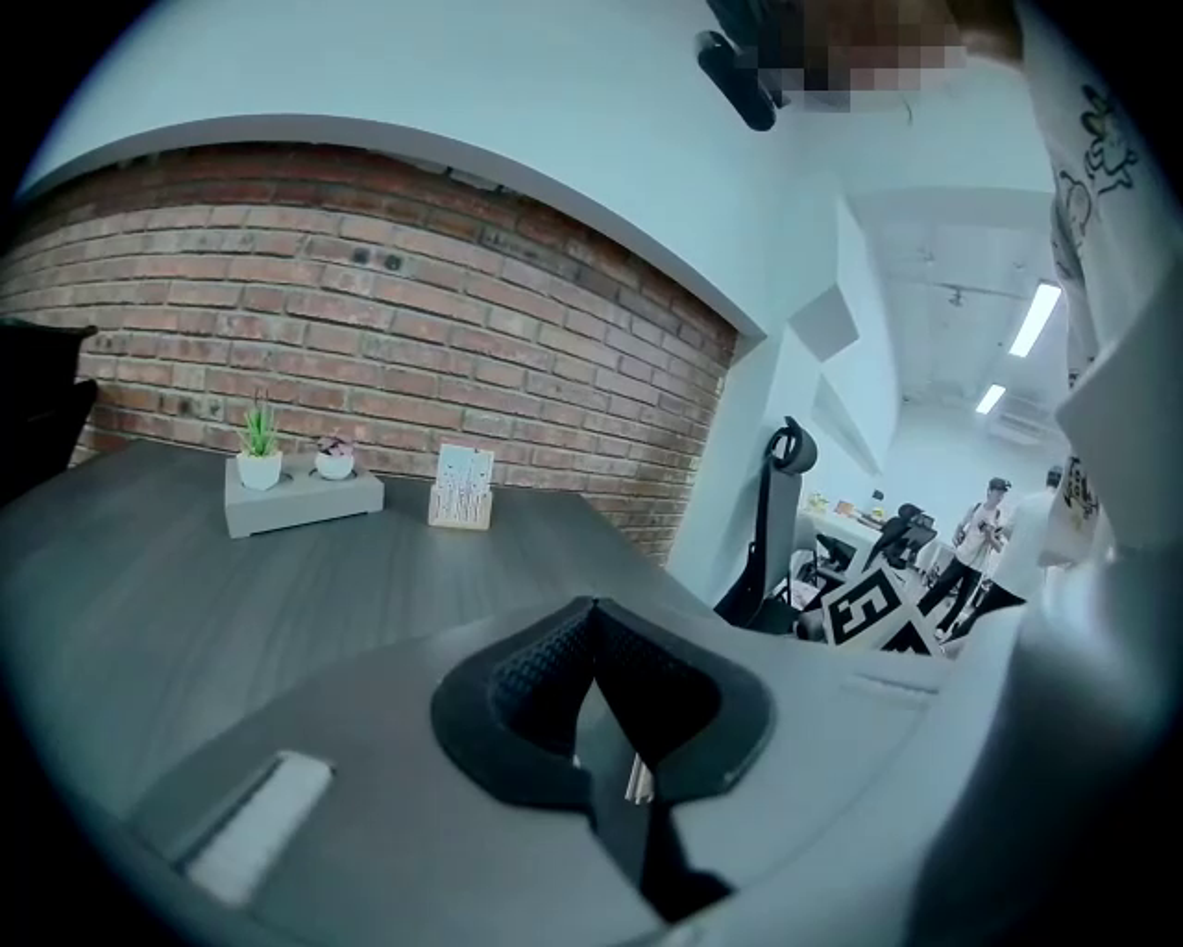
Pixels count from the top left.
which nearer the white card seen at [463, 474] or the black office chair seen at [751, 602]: white card
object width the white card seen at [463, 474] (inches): 3.4
